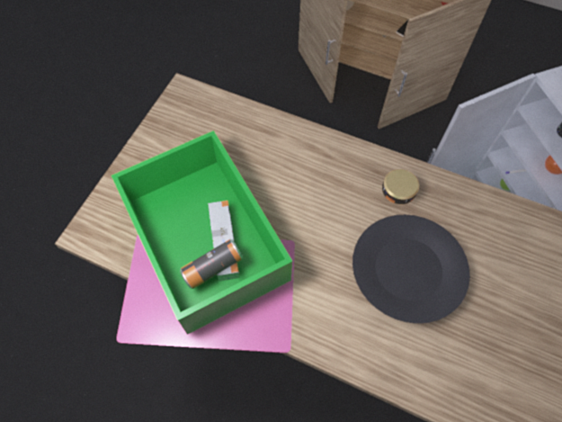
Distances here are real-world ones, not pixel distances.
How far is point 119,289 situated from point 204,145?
3.733 feet

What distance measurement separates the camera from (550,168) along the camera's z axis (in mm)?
1808

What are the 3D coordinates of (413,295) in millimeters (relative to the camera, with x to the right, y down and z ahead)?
(295, 189, 1134)

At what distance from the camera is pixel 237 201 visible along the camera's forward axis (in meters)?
1.240

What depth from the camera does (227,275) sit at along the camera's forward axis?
112.1cm

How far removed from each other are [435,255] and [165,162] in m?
0.667

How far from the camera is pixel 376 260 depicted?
1.172m

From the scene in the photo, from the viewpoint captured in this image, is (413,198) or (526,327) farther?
(413,198)

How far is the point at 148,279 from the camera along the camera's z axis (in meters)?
1.148

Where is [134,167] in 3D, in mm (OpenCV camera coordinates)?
(-337, -99, 1145)

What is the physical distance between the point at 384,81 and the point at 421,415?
1953 mm

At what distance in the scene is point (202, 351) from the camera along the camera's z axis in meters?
1.988

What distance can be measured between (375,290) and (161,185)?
57.6 cm

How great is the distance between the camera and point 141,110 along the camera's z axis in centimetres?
253.8

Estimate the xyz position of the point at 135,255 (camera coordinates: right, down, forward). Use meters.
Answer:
(-0.344, 0.104, 1.175)

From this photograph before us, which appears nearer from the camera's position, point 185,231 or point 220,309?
point 220,309

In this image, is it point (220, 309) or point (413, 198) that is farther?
point (413, 198)

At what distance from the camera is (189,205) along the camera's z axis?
1.233 meters

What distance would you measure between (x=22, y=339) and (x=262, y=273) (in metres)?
1.455

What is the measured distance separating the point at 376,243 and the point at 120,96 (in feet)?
6.137

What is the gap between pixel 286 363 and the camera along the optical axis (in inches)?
77.59
